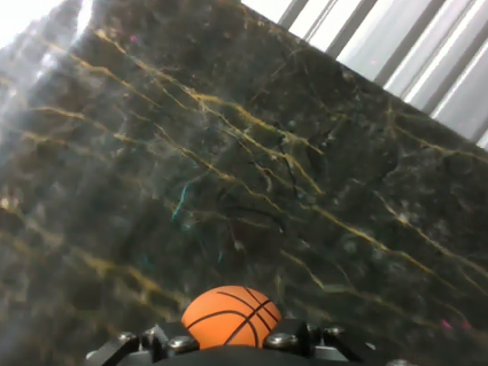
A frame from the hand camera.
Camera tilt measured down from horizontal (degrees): 84
